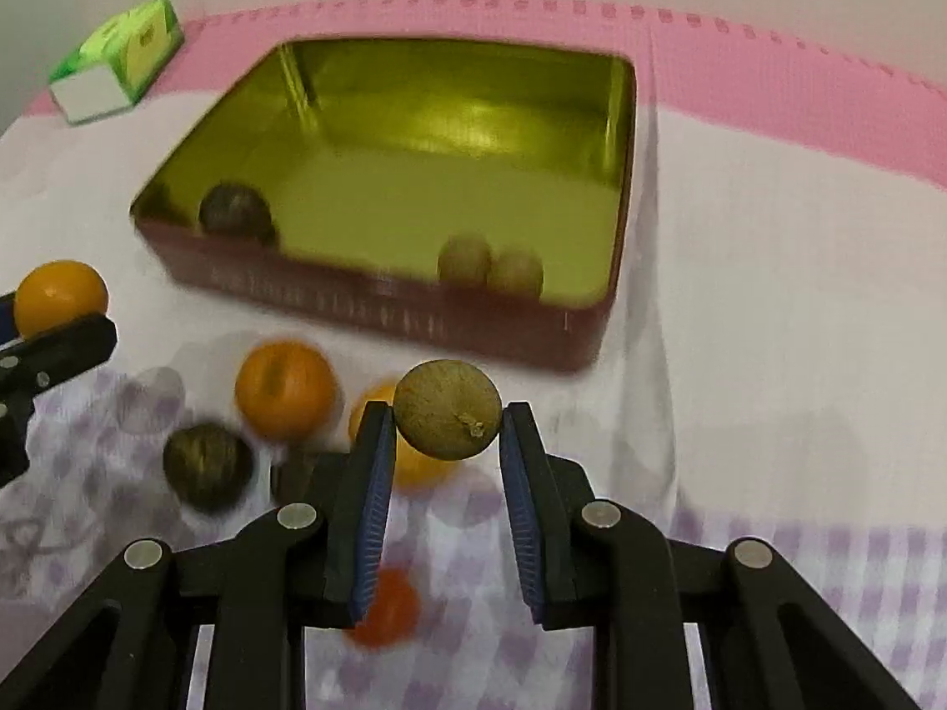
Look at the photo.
**Of the statements the small brown fruit @ column 446, row 402 is nearer or the small brown-green fruit @ column 515, row 274 is nearer, regarding closeness to the lens, which one holds?**
The small brown fruit is nearer.

**Which has less clearance from the photo's bottom edge, the small brown-green fruit @ column 515, row 274 or the small brown fruit @ column 446, row 402?**
The small brown fruit.

